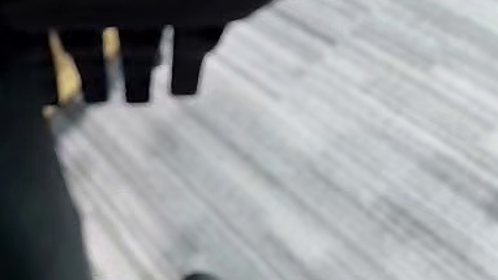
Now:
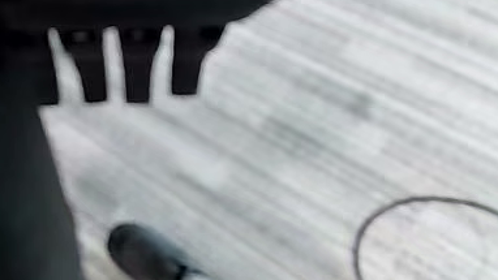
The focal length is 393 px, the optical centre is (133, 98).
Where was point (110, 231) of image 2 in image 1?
[184, 276]
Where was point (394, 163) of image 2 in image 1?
out of view
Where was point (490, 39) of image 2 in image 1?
out of view
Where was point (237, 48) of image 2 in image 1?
[356, 116]
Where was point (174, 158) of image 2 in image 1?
[266, 216]
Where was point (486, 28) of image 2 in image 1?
out of view
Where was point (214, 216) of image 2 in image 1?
out of view
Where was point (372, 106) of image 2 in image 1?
out of view
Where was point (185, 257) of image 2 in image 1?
out of view
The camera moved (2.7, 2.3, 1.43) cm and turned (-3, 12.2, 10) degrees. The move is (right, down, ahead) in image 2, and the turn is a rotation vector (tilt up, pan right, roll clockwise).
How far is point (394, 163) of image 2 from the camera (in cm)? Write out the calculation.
Same point in image 1: out of view, so can't triangulate
Estimated depth ≈ 48.9 cm
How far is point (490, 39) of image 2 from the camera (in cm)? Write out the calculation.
Same point in image 1: out of view, so can't triangulate
Estimated depth ≈ 50.5 cm
